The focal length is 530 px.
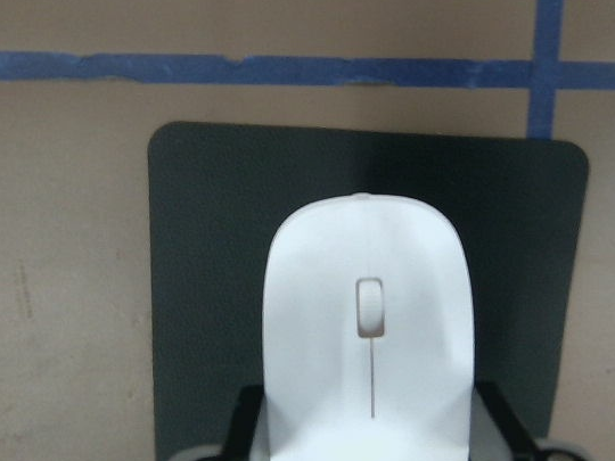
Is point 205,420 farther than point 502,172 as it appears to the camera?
Yes

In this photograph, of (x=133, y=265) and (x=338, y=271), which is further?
(x=133, y=265)

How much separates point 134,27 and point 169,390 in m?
0.139

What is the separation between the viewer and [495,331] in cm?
21.5

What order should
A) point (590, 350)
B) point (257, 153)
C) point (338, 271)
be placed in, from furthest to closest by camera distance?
point (590, 350), point (257, 153), point (338, 271)

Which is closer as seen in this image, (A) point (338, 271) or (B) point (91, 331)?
(A) point (338, 271)

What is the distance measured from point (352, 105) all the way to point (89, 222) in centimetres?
10.7

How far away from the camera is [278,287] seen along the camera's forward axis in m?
0.148

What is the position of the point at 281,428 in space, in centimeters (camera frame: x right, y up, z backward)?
(-0.7, -5.6, -15.2)

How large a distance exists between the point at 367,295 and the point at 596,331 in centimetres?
12.9

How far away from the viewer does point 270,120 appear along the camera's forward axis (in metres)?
0.193

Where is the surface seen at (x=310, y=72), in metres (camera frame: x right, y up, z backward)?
(0.001, 0.057, -0.189)

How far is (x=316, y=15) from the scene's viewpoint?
0.185m

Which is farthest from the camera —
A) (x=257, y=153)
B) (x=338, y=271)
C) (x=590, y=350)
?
(x=590, y=350)

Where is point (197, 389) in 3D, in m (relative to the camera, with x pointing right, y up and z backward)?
(-0.044, -0.065, -0.218)

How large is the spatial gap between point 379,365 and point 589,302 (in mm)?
116

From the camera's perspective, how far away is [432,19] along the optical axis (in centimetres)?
18.5

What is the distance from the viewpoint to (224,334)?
212 millimetres

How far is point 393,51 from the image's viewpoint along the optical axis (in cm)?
18.8

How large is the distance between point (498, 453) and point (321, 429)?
49 mm

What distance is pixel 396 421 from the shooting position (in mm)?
149

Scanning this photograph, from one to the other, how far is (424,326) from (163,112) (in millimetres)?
118

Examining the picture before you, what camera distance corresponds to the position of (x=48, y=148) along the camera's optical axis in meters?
0.194
